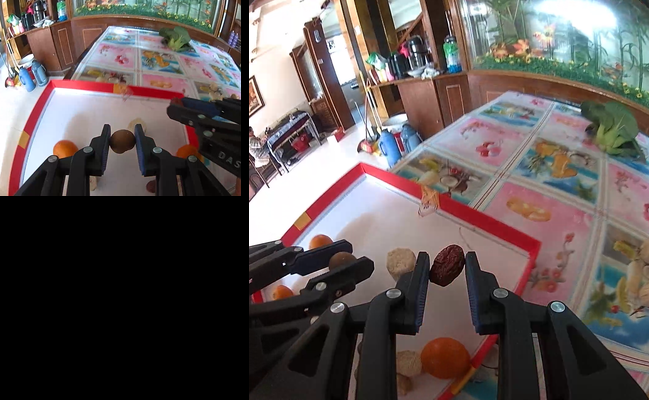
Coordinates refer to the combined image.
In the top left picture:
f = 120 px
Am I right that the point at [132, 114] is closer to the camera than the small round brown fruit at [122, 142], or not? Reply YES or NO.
NO
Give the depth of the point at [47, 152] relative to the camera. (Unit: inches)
roughly 5.3 inches
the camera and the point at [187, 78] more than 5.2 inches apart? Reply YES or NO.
YES
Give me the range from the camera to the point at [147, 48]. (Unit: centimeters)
roughly 38.5 centimeters
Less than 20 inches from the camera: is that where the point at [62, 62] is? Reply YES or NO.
NO
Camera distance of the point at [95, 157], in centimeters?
roughly 7.4 centimeters
